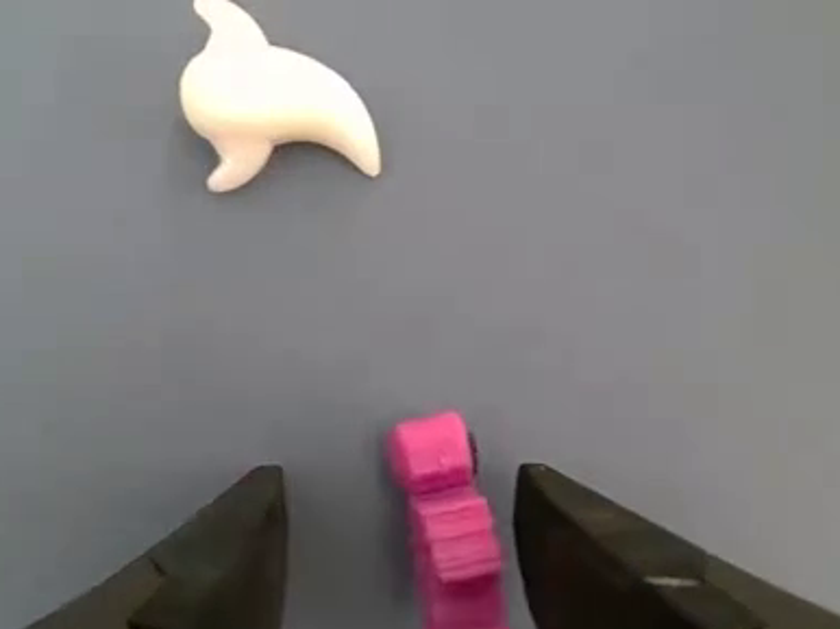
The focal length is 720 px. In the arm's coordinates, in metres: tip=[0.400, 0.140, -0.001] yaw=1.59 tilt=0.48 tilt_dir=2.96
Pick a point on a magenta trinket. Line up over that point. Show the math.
Magenta trinket: pixel (445, 534)
Going straight down, the gripper lands at: (402, 512)
Offset right in the picture ≈ 0.003 m
Offset up in the picture ≈ -0.002 m
Picture right, in the arm's axes = (cos(yaw), sin(yaw)) = (cos(1.59), sin(1.59)) = (-0.019, 1.000)
Picture up, in the arm's axes = (-sin(yaw), cos(yaw)) = (-1.000, -0.019)
Move = offset right · picture right + offset up · picture up = 0.003 · (-0.019, 1.000) + (-0.002) · (-1.000, -0.019) = (0.002, 0.003) m
Target = tip + move = (0.400, 0.140) + (0.002, 0.003) = (0.402, 0.143) m
Length of the move = √(0.002² + 0.003²) = 0.004 m
Already lined up (within 0.02 m)? 0.004 < 0.02, so yes
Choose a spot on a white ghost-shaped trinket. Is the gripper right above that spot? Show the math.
White ghost-shaped trinket: pixel (275, 118)
Going straight down, the gripper lands at: (402, 512)
Offset right in the picture ≈ -0.021 m
Offset up in the picture ≈ 0.057 m
Picture right, in the arm's axes = (cos(yaw), sin(yaw)) = (cos(1.59), sin(1.59)) = (-0.019, 1.000)
Picture up, in the arm's axes = (-sin(yaw), cos(yaw)) = (-1.000, -0.019)
Move = offset right · picture right + offset up · picture up = -0.021 · (-0.019, 1.000) + 0.057 · (-1.000, -0.019) = (-0.057, -0.022) m
Target = tip + move = (0.400, 0.140) + (-0.057, -0.022) = (0.343, 0.118) m
Length of the move = √((-0.057)² + (-0.022)²) = 0.061 m
Lined up (within 0.02 m)? 0.061 ≥ 0.02, so no
